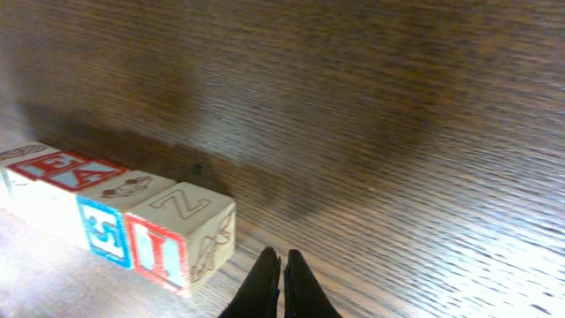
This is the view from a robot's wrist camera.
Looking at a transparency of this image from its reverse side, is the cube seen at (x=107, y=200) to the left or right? Right
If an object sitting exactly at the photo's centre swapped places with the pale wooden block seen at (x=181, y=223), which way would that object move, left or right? Left
